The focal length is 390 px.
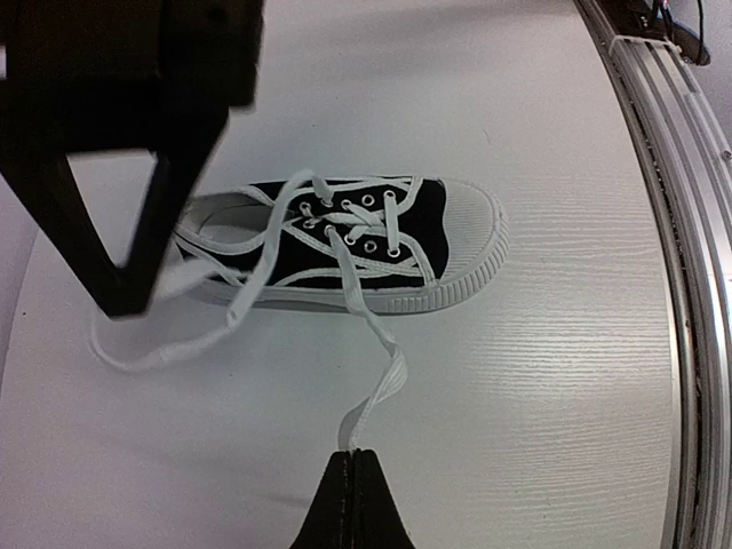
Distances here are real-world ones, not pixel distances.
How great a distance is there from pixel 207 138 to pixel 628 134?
0.377 metres

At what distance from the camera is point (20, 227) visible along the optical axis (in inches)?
15.22

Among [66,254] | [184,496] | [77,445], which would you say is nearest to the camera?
[66,254]

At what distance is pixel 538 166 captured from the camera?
0.303m

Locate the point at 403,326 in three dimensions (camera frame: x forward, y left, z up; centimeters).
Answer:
(28.0, -3.5, -4.3)

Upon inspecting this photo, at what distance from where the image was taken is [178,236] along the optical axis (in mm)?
251

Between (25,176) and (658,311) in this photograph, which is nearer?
(25,176)

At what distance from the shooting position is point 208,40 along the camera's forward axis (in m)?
0.063

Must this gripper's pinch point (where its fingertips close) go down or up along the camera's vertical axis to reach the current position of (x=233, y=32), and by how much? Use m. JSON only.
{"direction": "up", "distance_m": 0.098}

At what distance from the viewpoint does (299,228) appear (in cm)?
25.6

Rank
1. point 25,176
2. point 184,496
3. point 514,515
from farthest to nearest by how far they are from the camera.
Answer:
1. point 184,496
2. point 514,515
3. point 25,176

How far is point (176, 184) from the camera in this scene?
0.100 metres

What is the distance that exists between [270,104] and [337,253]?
0.226 metres

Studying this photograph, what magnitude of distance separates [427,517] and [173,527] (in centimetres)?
21.0

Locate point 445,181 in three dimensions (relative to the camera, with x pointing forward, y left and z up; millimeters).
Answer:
(270, -65, 62)

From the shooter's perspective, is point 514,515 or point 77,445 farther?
point 77,445

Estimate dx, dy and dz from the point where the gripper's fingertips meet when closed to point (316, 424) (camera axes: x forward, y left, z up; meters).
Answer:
(0.174, 0.028, -0.061)

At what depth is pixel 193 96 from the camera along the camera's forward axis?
2.71 inches

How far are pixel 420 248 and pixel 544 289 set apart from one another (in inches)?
4.13

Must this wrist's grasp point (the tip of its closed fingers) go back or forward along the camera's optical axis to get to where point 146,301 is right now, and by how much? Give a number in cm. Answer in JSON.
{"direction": "forward", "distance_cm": 3.0}

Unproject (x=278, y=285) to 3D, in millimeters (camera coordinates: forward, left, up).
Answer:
(266, 53, -12)

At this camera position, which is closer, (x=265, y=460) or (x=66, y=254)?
(x=66, y=254)

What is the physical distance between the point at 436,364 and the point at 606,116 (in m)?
0.292

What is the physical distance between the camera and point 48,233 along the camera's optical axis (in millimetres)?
88

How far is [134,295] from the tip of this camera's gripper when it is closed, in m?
0.090

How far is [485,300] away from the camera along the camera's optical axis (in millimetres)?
275

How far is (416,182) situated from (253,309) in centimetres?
16.2
